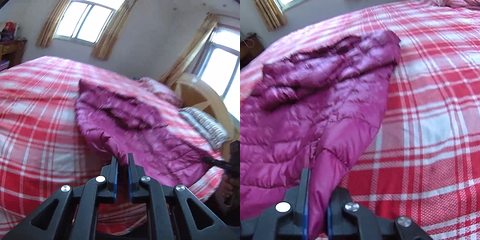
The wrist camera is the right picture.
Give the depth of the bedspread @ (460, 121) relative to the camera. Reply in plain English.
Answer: About 0.22 metres.
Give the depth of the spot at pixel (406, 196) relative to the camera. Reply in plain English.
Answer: About 0.18 metres.
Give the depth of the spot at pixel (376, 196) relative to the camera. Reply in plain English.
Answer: About 0.20 metres.
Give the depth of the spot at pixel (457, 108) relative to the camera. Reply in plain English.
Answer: About 0.23 metres.
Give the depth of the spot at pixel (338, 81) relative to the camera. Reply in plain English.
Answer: About 0.34 metres.
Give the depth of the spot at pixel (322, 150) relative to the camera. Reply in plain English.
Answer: About 0.12 metres.
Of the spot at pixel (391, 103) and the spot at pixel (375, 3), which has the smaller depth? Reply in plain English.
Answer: Closer: the spot at pixel (391, 103)
